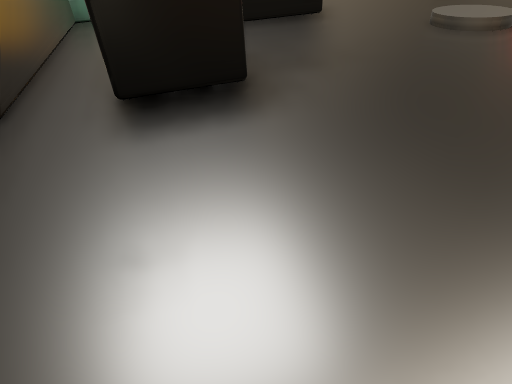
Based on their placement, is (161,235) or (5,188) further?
(5,188)

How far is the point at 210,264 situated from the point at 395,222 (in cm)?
15.2

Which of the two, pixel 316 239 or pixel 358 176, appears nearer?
pixel 316 239

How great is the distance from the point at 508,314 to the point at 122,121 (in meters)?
0.464

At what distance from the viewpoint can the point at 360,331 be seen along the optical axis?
7.83 inches

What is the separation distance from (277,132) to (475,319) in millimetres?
281

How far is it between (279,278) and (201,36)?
0.419m

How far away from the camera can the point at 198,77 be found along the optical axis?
1.784 ft

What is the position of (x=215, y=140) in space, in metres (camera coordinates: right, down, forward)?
(-0.049, -0.063, 0.406)

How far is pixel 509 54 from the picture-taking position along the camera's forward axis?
2.003ft

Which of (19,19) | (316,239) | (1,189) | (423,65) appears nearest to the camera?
(316,239)

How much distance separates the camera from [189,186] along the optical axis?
330 millimetres

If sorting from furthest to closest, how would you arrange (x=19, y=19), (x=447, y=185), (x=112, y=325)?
(x=19, y=19) → (x=447, y=185) → (x=112, y=325)

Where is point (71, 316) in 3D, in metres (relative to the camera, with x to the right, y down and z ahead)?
(-0.121, 0.082, 0.219)

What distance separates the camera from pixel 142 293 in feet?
0.755

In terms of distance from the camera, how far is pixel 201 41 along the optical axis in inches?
20.26

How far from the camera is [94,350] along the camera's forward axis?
199 millimetres

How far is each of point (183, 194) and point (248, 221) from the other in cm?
7.6

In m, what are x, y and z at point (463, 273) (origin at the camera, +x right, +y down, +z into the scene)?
(0.142, 0.056, 0.228)

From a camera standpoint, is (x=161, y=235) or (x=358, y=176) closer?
(x=161, y=235)

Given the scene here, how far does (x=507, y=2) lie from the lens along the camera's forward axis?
102.6 cm

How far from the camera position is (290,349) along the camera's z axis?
0.193 meters

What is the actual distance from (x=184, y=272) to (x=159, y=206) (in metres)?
0.087
